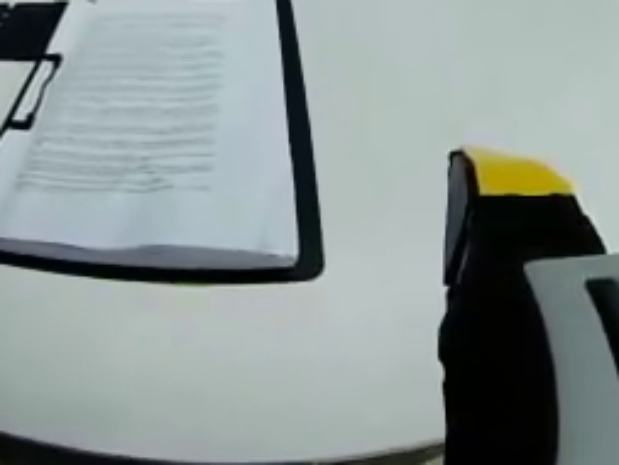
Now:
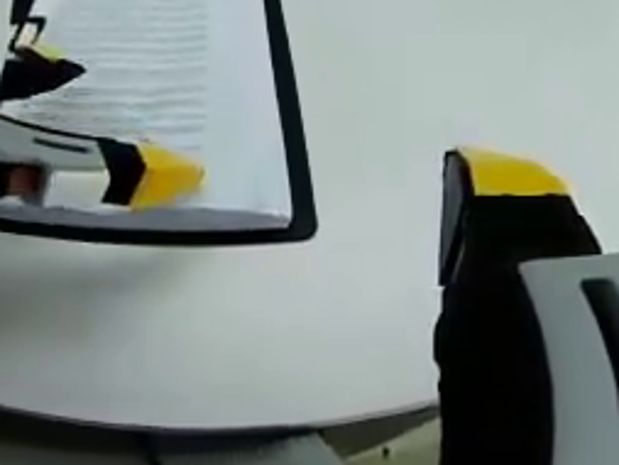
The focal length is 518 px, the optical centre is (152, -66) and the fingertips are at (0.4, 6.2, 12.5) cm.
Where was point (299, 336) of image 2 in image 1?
[301, 373]
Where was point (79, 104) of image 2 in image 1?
[91, 142]
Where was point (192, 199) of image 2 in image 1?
[198, 238]
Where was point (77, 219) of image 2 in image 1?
[83, 255]
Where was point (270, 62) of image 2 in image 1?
[283, 98]
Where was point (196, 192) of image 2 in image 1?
[203, 231]
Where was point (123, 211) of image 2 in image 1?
[129, 248]
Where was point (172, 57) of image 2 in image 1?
[184, 95]
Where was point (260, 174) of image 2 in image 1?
[267, 214]
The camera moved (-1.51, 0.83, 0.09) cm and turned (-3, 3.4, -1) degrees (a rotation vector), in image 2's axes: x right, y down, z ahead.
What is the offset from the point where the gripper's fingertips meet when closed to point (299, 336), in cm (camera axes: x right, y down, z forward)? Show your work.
In image 1: (301, 373)
Lens distortion: large, but it has little effect on this depth
With the camera's turn undone = (301, 373) rotated by (3, -3.4, 1) degrees = (256, 325)
Parallax in x = 256 - 299 = -43 px
Pixels from centre = 256 - 152 = 104 px
Depth = (focal length * move right - pixels from centre * move ahead) / parallax = (518 * (-1.51) - 104 * 0.09) / (-43) = (-782.18 - 9.36) / (-43) = -791.54 / (-43) = 18.4 cm
Right of the camera ≈ 7.0 cm
Down from the camera ≈ 19.1 cm
Offset = (right, down, depth) - fingertips = (7.0, 19.1, 18.4) - (0.4, 6.2, 12.5) = (6.6, 12.9, 5.9) cm
Between the fingers? no
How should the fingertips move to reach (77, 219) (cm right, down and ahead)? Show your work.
In image 1: (83, 255)
Lens distortion: large, but it has little effect on this depth
With the camera's turn undone = (83, 255) rotated by (3, -3.4, 1) degrees = (49, 220)
Parallax in x = 49 - 77 = -28 px
Pixels from centre = 49 - 152 = -103 px
Depth = (focal length * move right - pixels from centre * move ahead) / parallax = (518 * (-1.51) - (-103) * 0.09) / (-28) = (-782.18 - (-9.27)) / (-28) = -772.91 / (-28) = 27.6 cm
Right of the camera ≈ -4.6 cm
Down from the camera ≈ 17.1 cm
Offset = (right, down, depth) - fingertips = (-4.6, 17.1, 27.6) - (0.4, 6.2, 12.5) = (-5.0, 10.9, 15.1) cm
Between the fingers? no
